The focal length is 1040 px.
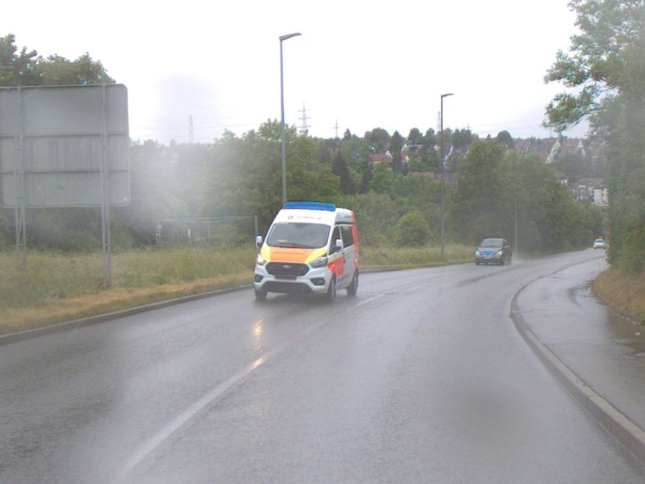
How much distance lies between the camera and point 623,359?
42.7ft

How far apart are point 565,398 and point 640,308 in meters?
10.8

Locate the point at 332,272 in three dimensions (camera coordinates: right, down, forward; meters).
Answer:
(0.26, 0.72, 26.18)

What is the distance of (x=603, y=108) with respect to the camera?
37506mm

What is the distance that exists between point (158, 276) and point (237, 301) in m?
2.78

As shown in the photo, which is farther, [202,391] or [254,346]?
[254,346]

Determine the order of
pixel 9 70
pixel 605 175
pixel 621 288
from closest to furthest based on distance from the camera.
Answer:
1. pixel 621 288
2. pixel 605 175
3. pixel 9 70

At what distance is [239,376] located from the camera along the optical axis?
1193 centimetres

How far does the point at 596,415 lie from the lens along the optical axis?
31.7 feet

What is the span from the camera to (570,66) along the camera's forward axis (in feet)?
120

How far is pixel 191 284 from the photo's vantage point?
89.0 feet

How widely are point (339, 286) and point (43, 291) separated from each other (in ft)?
30.7

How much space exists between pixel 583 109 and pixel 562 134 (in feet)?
4.11

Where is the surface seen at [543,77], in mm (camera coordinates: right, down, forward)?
(7919, -5609, 37200)

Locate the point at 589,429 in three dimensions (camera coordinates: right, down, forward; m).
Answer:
(2.36, 1.58, 9.13)

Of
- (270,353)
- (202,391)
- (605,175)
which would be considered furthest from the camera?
(605,175)

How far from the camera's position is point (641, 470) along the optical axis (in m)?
7.32

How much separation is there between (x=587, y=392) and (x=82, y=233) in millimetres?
38085

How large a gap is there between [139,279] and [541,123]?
1964 cm

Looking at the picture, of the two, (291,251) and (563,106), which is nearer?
(291,251)

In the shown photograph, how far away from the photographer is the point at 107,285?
22815 mm

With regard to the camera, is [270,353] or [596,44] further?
[596,44]

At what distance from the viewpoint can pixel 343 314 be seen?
867 inches
